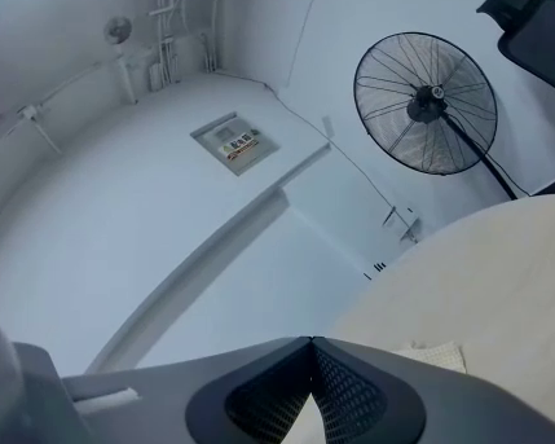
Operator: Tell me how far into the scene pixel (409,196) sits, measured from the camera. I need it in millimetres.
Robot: Estimated at 1370 millimetres.
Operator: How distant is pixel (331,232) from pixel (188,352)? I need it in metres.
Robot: That's roughly 1.142 metres.
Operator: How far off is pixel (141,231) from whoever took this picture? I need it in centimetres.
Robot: 103.3 centimetres or so.
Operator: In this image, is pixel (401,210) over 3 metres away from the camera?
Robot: No.
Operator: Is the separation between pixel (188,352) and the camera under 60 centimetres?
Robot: No.
